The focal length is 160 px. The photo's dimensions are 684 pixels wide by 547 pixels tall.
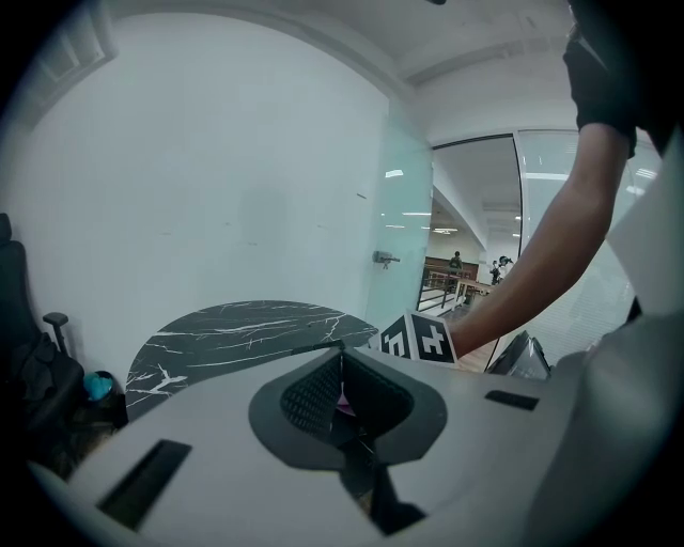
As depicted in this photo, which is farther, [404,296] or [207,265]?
[404,296]

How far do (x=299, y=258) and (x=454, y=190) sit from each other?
2.88m

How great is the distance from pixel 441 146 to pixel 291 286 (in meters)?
2.07

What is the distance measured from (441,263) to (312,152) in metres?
4.47

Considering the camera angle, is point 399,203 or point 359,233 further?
point 399,203

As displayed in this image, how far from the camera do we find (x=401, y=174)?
1.20 m

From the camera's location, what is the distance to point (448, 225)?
153.55 inches

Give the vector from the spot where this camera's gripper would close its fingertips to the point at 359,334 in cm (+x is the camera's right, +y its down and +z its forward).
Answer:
(5.9, 18.7, 47.2)

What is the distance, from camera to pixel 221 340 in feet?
1.29

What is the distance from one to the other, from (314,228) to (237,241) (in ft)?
1.33

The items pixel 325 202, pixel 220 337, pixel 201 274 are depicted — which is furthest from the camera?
pixel 325 202

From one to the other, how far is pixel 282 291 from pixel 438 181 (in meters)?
2.45

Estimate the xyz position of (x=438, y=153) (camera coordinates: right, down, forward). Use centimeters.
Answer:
(118.4, -144.5, 153.7)

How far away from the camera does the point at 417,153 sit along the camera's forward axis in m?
1.28

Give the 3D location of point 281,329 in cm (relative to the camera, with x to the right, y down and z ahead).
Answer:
(-21.3, 20.7, 53.3)

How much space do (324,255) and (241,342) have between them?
641 millimetres

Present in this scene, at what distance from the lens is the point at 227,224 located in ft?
2.06

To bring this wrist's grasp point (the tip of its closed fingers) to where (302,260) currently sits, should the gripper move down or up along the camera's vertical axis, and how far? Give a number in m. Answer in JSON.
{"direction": "up", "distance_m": 0.114}

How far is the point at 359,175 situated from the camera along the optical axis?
98.4cm

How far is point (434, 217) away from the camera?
154.86 inches

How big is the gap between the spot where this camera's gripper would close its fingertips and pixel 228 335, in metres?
0.50

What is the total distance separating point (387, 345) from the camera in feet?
0.57

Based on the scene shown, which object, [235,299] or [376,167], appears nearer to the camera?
[235,299]

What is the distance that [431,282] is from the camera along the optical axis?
3.88m

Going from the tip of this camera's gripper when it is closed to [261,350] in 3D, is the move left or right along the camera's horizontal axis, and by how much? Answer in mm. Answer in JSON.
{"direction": "left", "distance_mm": 233}

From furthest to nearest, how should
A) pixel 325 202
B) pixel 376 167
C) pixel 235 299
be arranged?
pixel 376 167 > pixel 325 202 > pixel 235 299

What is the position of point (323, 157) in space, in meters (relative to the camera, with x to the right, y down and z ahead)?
(-0.108, -0.666, 0.827)
